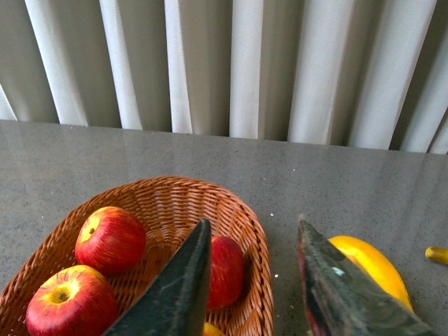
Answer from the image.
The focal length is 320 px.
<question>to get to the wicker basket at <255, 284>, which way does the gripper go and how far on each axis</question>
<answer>right 21 millimeters, down 173 millimeters, forward 117 millimeters</answer>
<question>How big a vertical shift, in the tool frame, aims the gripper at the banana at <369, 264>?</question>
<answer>down 210 millimeters</answer>
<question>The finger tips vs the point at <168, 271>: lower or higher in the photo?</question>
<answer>higher</answer>
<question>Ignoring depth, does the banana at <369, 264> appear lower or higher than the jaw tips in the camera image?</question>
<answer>lower</answer>
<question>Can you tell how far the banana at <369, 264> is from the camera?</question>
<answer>~356 millimeters</answer>
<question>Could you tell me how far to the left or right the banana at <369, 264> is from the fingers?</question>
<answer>right 159 millimeters</answer>
